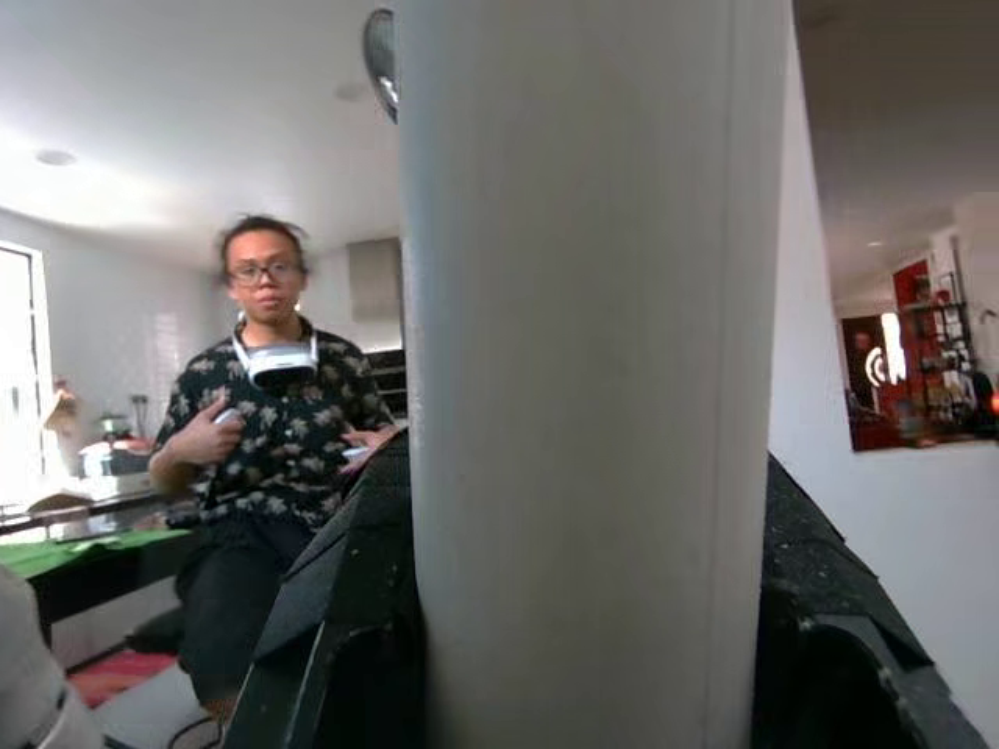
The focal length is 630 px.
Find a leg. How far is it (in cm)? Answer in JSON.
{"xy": [595, 375], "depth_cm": 5.4}
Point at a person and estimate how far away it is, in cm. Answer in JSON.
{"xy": [272, 454], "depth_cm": 132.0}
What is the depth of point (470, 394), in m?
0.06
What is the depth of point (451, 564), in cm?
5.9
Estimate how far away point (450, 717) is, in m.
0.06
